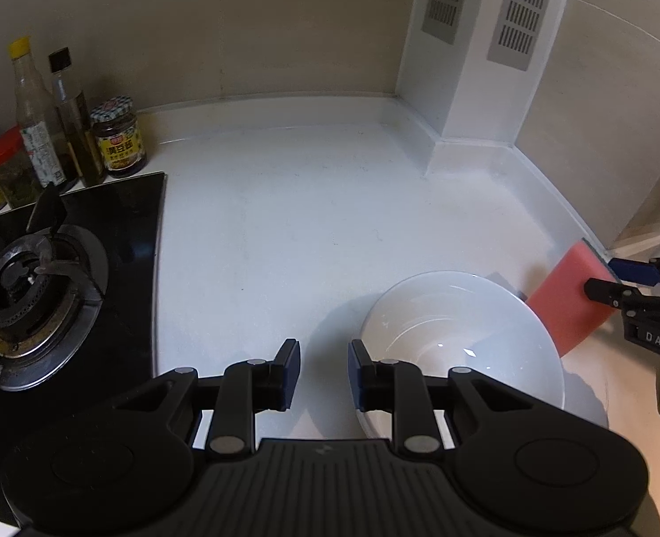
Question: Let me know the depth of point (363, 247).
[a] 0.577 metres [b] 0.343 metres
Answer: b

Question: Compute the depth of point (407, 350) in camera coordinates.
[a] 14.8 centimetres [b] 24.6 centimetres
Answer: b

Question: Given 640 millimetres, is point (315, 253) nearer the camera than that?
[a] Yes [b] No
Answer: a

